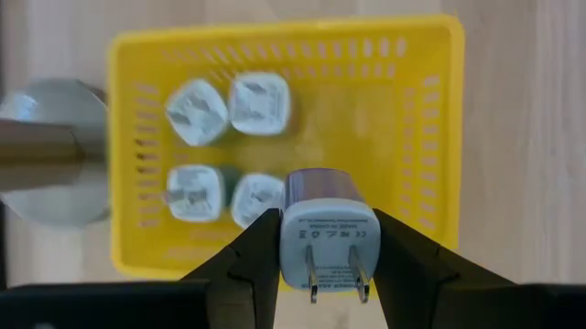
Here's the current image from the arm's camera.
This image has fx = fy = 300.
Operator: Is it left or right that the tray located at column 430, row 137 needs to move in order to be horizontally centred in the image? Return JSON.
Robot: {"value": "left"}
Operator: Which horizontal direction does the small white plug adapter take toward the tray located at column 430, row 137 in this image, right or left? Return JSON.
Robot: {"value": "right"}
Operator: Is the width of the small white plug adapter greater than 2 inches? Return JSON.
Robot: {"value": false}
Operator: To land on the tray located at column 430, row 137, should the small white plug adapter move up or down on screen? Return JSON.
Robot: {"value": "up"}
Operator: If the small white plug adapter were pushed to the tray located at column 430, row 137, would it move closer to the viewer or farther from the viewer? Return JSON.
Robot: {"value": "farther"}
